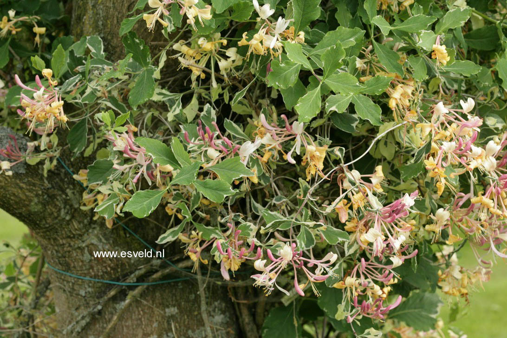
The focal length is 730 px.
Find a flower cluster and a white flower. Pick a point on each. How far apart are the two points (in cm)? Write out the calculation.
Flower cluster: at (42, 105), depth ≈ 88.7 cm
White flower: at (279, 29), depth ≈ 81.9 cm
Gap in the image plane ≈ 29.5 cm
Depth gap = 88.7 − 81.9 = 6.8 cm
Total distance = √(gap in the image plane² + depth gap²) = √(29.5² + 6.8²) = 30.3 cm
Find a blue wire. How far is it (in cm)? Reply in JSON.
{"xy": [113, 282], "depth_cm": 110.8}
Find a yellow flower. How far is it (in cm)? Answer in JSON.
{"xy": [314, 160], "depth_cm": 86.6}
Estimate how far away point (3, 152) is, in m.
1.016
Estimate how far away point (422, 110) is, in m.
0.921
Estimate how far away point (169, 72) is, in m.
1.051
